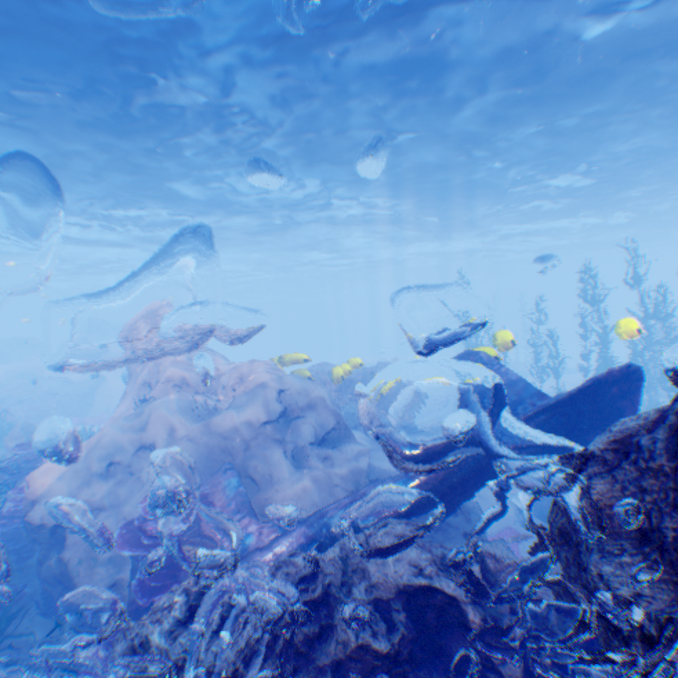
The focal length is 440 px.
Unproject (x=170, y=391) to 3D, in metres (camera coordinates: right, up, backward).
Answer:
(-5.21, -1.63, -13.37)

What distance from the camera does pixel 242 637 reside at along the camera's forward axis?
3.96 m

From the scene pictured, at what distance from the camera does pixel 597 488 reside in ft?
9.35

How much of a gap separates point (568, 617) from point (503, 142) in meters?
19.3

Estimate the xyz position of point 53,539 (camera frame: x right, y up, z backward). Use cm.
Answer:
(-631, -442, -938)

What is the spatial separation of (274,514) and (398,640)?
509cm

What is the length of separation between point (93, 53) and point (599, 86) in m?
15.7

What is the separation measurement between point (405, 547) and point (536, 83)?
1572 cm

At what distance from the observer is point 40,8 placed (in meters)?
9.87

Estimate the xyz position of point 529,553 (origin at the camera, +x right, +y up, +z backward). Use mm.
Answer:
(2150, -2437, -5043)

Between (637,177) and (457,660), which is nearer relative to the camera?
(457,660)

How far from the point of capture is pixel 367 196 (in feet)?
84.6

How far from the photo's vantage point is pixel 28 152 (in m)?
16.8

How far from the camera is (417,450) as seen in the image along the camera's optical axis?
15953 mm

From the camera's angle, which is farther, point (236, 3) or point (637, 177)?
point (637, 177)

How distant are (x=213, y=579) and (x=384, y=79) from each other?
14.3 m

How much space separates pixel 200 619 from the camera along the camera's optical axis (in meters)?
4.41

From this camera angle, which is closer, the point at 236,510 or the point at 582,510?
the point at 582,510

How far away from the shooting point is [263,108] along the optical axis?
49.2 ft

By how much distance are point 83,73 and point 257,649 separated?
48.3 feet

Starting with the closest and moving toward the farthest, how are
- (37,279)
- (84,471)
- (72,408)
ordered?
(84,471) → (72,408) → (37,279)

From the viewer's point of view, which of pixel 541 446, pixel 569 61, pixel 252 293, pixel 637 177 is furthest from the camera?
pixel 252 293

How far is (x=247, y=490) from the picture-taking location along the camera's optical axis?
31.0ft
